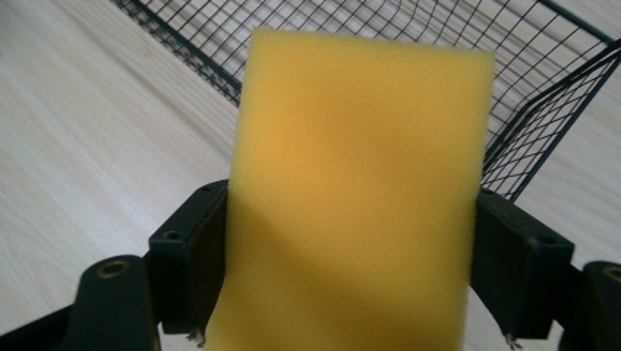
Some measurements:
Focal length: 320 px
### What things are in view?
A yellow sponge between black gripper fingers and a dark wire basket on a light wooden surface.

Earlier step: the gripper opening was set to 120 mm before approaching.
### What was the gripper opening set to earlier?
The gripper opening was set to 120 mm.

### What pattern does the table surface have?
Pale wood grain

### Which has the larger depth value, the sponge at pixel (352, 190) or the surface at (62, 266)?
surface at (62, 266)

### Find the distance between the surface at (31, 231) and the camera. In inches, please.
9.2

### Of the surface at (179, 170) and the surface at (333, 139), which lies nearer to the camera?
surface at (333, 139)

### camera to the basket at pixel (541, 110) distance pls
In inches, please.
8.8

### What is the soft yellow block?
A sponge

